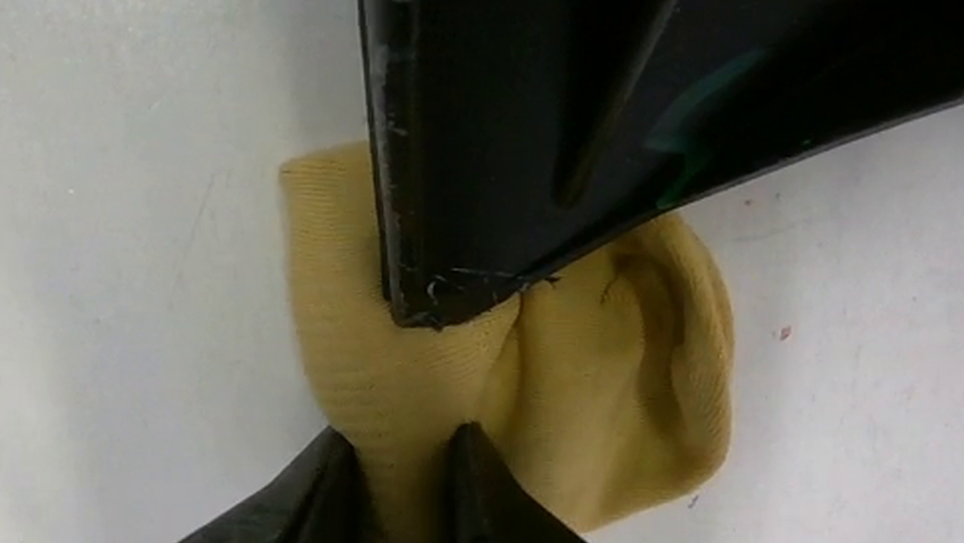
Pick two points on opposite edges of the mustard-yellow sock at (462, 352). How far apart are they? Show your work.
Actual size ~ 7.3 cm
Endpoints: (316, 393), (722, 282)
Size in the image = sqrt((722 - 316)**2 + (393 - 282)**2) = 421 px
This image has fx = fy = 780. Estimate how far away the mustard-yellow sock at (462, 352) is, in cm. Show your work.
Distance from the camera = focal length * actual size / size in the image = 780 * 7.3 / 421 = 13.5 cm
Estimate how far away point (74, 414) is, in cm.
14.5
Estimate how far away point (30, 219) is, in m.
0.133
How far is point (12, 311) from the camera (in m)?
0.138
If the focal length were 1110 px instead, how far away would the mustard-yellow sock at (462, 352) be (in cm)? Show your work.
Distance from the camera = focal length * actual size / size in the image = 1110 * 7.3 / 421 = 19.2 cm
